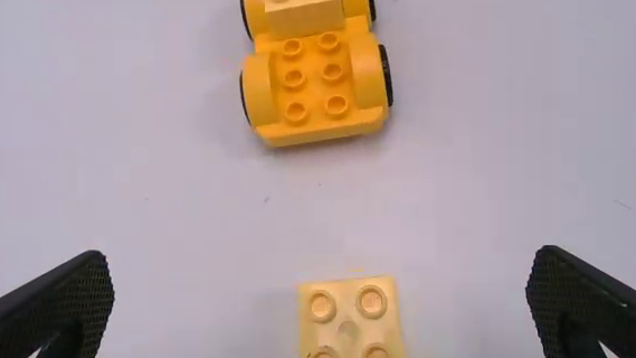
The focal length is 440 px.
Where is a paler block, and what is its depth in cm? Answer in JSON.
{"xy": [304, 10], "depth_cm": 17.7}
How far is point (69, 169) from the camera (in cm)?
20.1
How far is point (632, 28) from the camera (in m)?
0.192
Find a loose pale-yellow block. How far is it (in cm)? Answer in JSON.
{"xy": [349, 330], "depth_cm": 13.3}
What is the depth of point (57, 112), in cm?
21.9
